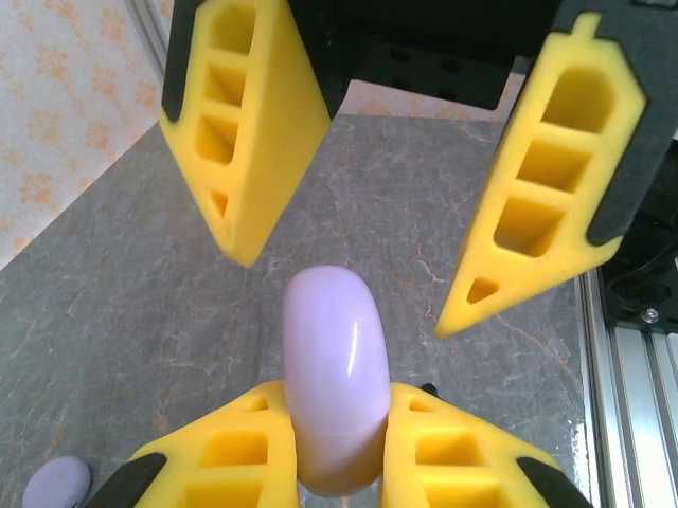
Which one's nearer, the lilac case at (335, 370) or the surface at (350, 194)?
Answer: the lilac case at (335, 370)
How far back from the surface at (376, 471) is the surface at (295, 116) along the optical axis?
Answer: 3.6 centimetres
Say which is more distant from the camera: the surface at (191, 243) or the surface at (245, 302).
Answer: the surface at (191, 243)
